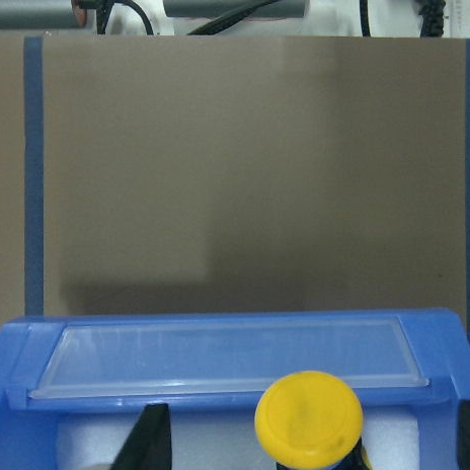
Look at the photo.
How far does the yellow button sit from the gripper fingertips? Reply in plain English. 0.7 centimetres in a straight line.
